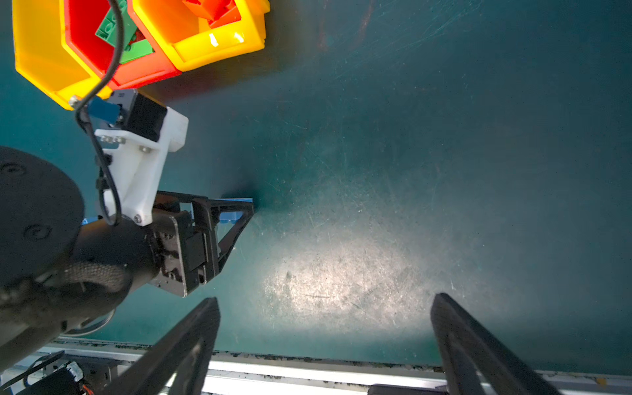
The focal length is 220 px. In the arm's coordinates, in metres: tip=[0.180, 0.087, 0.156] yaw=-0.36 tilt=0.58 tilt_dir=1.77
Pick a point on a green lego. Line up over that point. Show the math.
Green lego: pixel (106, 32)
Going straight down, the gripper lands at: (359, 238)
Offset right in the picture ≈ -0.315 m
Offset up in the picture ≈ 0.237 m
Picture right, in the arm's axes = (cos(yaw), sin(yaw)) = (cos(-0.36), sin(-0.36)) = (0.936, -0.352)
Picture up, in the arm's axes = (-sin(yaw), cos(yaw)) = (0.352, 0.936)
Move = offset right × picture right + offset up × picture up = -0.315 × (0.936, -0.352) + 0.237 × (0.352, 0.936) = (-0.211, 0.333) m
New position = tip + move = (0.180, 0.087) + (-0.211, 0.333) = (-0.031, 0.420) m
Length of the move = √((-0.211)² + 0.333²) = 0.394 m
Lined up before moving (within 0.02 m)? 0.394 ≥ 0.02, so no
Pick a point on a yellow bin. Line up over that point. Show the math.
Yellow bin: pixel (194, 45)
Going straight down, the gripper lands at: (359, 238)
Offset right in the picture ≈ -0.175 m
Offset up in the picture ≈ 0.197 m
Picture right, in the arm's axes = (cos(yaw), sin(yaw)) = (cos(-0.36), sin(-0.36)) = (0.936, -0.352)
Picture up, in the arm's axes = (-sin(yaw), cos(yaw)) = (0.352, 0.936)
Move = offset right × picture right + offset up × picture up = -0.175 × (0.936, -0.352) + 0.197 × (0.352, 0.936) = (-0.094, 0.246) m
New position = tip + move = (0.180, 0.087) + (-0.094, 0.246) = (0.086, 0.333) m
Length of the move = √((-0.094)² + 0.246²) = 0.263 m
Lined up before moving (within 0.02 m)? 0.263 ≥ 0.02, so no
